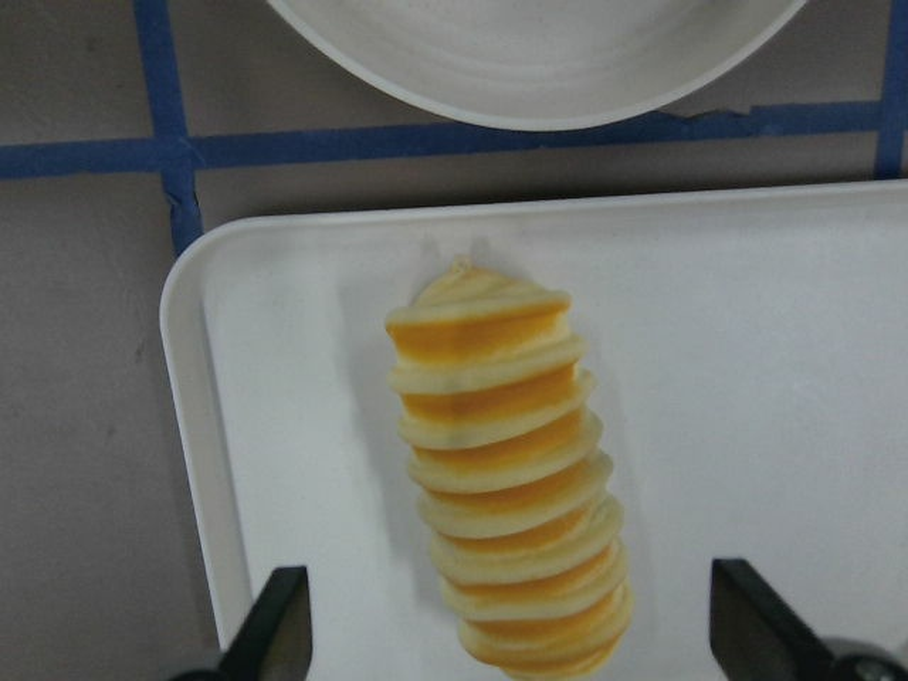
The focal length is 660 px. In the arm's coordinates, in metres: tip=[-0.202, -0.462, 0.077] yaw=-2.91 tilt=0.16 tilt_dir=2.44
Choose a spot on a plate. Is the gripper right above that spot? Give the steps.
Plate: pixel (518, 64)
Where the gripper would land: (482, 496)
Offset right in the picture: about 0.017 m
Offset up in the picture: about 0.129 m
Picture right, in the arm's axes = (cos(yaw), sin(yaw)) = (cos(-2.91), sin(-2.91)) = (-0.973, -0.230)
Picture up, in the arm's axes = (-sin(yaw), cos(yaw)) = (0.230, -0.973)
Move = offset right * picture right + offset up * picture up = 0.017 * (-0.973, -0.230) + 0.129 * (0.230, -0.973) = (0.013, -0.129) m
Target = tip + move = (-0.202, -0.462) + (0.013, -0.129) = (-0.189, -0.591) m
Distance to move = sqrt(0.013^2 + (-0.129)^2) = 0.130 m
Lined up (within 0.02 m)? 0.130 >= 0.02, so no
